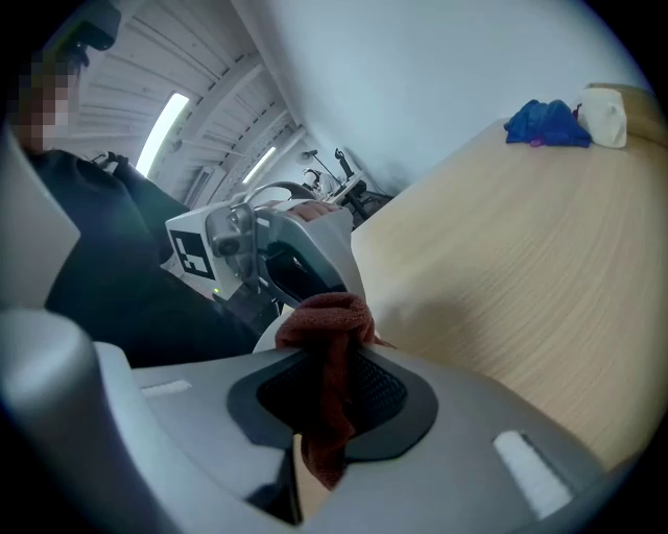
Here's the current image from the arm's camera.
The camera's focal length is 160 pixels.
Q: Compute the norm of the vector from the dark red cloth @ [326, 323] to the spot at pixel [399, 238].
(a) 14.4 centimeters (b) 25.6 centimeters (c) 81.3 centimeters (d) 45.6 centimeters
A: (b) 25.6 centimeters
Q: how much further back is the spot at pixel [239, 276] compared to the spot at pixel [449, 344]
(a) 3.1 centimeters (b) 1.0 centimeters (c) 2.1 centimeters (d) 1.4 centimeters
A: (a) 3.1 centimeters
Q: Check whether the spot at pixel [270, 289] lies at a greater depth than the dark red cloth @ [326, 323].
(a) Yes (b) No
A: (a) Yes
